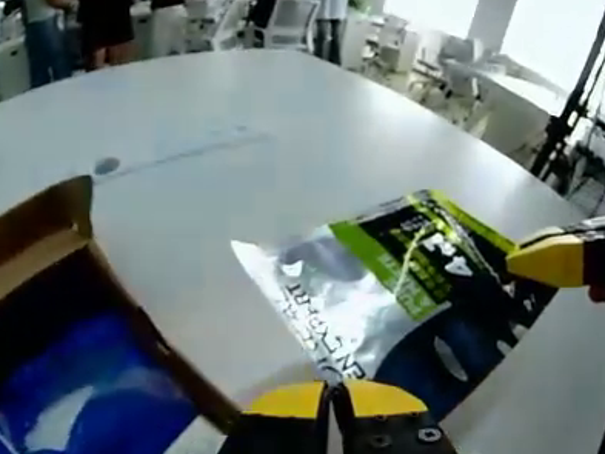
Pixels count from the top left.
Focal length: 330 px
The image puts the white round-edged table seen at x=296, y=131 at a depth of 1.6 feet.
The image puts point x=290, y=122 at a depth of 1.7 feet.
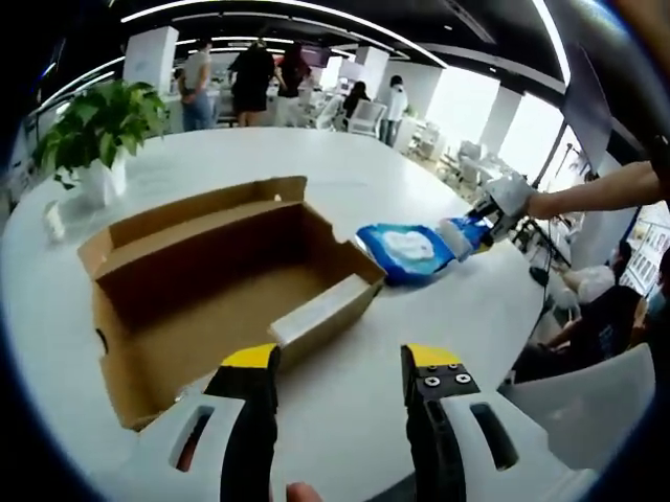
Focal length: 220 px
The image puts point x=307, y=286 at a depth of 1.0 feet.
The image puts the shoe box seen at x=209, y=282 at a depth of 0.8 feet.
